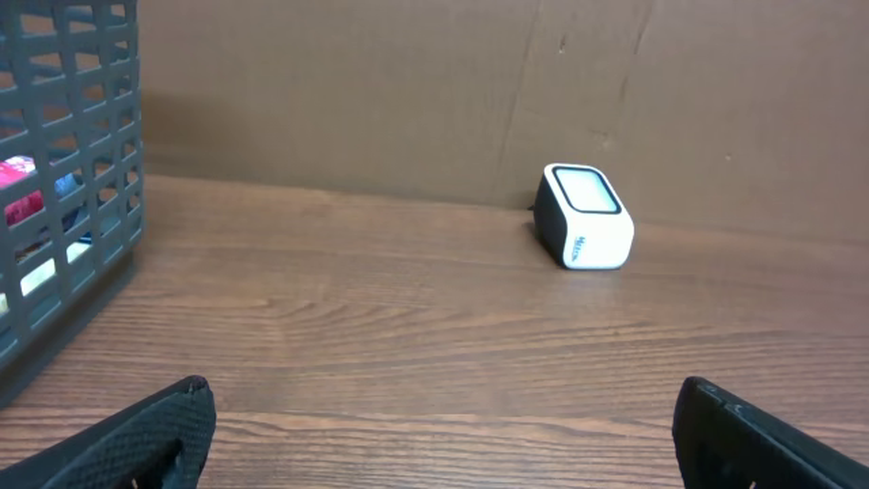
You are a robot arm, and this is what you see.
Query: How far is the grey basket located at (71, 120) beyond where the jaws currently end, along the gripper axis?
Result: In the pointing direction, the distance still to close between the jaws and the grey basket located at (71, 120) is 0.21 metres.
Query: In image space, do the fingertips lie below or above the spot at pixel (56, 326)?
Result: The fingertips appear below the spot at pixel (56, 326) in the picture.
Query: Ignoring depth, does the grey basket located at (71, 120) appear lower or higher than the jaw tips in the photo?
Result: The grey basket located at (71, 120) is higher in the photo.
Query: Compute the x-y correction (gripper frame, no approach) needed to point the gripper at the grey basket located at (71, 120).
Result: The sideways and vertical offset from the gripper's axis to the grey basket located at (71, 120) is 0.23 metres to the left and 0.02 metres up.
